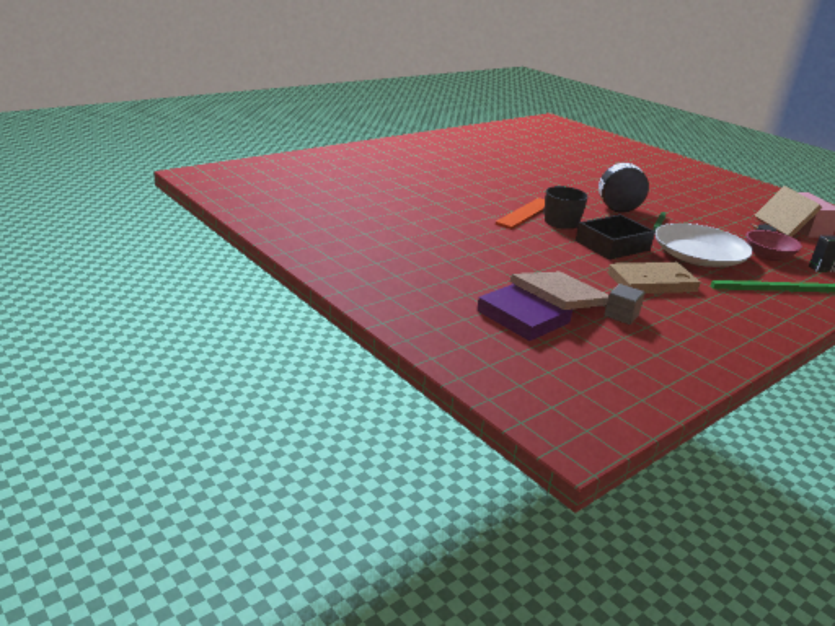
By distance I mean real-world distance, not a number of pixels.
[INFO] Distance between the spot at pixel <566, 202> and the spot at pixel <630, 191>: 17 centimeters
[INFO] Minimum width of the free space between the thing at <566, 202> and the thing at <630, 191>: 7 centimeters
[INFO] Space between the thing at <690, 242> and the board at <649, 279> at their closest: 2 centimeters
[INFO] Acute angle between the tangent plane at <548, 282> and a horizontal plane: 12 degrees
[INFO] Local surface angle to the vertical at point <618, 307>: 1 degree
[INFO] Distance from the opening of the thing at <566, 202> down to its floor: 5 centimeters
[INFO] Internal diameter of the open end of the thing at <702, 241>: 15 centimeters
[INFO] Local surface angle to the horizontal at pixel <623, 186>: 90 degrees
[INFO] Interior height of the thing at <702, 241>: 2 centimeters
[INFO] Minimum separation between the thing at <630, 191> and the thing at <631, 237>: 9 centimeters
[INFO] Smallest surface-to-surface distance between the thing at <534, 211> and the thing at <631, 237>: 10 centimeters
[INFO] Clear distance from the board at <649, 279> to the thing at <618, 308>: 5 centimeters
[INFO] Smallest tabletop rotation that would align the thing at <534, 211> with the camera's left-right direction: 55 degrees
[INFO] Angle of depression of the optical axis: 29 degrees
